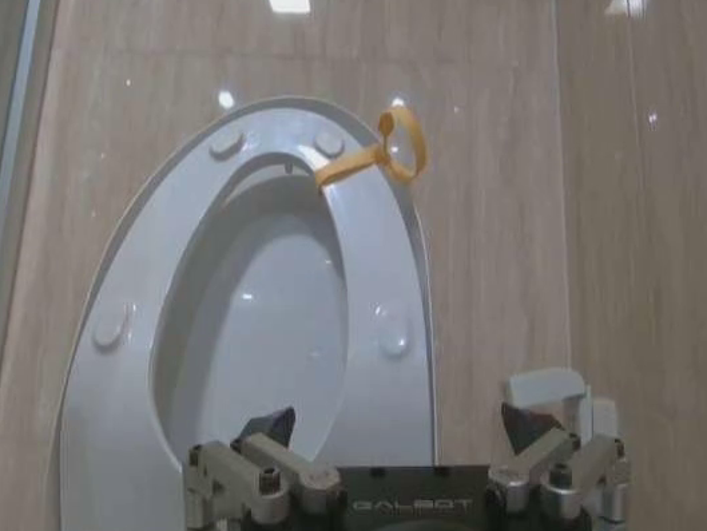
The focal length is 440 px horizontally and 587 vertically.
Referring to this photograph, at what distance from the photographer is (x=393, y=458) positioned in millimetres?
372

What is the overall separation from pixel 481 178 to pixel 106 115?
76.1 cm

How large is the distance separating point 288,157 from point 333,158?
2.32 inches

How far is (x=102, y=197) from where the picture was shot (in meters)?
0.875

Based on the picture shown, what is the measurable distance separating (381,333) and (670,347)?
38.1 centimetres

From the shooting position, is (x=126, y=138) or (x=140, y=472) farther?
(x=126, y=138)

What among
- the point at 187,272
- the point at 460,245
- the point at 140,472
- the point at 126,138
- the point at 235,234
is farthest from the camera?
the point at 126,138

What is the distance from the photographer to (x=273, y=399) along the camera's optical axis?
50.0cm

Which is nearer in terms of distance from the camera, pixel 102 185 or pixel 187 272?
pixel 187 272

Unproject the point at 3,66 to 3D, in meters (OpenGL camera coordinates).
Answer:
(-0.696, 0.297, -0.920)

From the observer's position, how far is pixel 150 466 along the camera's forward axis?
0.411m

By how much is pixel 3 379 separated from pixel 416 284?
779mm

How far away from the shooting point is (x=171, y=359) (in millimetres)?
476

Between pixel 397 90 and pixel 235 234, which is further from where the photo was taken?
pixel 397 90

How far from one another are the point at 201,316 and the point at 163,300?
0.162 ft

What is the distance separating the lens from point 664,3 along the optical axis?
1.770ft

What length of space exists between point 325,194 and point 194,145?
0.663ft

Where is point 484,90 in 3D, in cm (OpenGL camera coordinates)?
(26.8, 26.8, -87.8)

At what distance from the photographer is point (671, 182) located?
51.7 centimetres

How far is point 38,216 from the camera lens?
0.872 metres

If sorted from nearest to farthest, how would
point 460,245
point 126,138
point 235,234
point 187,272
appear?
point 187,272, point 235,234, point 460,245, point 126,138

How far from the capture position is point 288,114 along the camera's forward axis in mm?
571

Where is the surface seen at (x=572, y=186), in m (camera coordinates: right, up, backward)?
(0.418, 0.113, -0.801)
